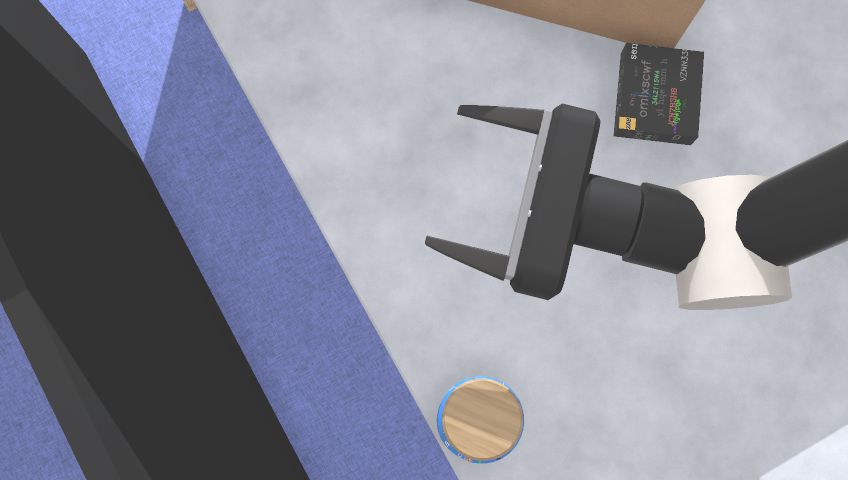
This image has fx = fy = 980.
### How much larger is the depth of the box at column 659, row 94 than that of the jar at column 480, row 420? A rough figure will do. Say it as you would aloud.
One hundred forty millimetres.

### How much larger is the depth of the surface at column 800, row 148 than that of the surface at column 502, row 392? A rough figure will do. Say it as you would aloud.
One hundred fifty-four millimetres.

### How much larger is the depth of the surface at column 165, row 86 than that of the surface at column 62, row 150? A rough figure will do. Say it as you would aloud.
Six hundred twelve millimetres.

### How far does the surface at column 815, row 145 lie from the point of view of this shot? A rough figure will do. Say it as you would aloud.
Eight hundred eighty-two millimetres.

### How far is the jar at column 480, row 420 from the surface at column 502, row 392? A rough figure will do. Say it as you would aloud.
Twenty-six millimetres.

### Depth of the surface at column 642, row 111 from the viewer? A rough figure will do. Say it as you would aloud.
Eight hundred sixty-one millimetres.

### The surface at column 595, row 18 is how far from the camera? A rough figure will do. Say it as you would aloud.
Eight hundred seventy-one millimetres.

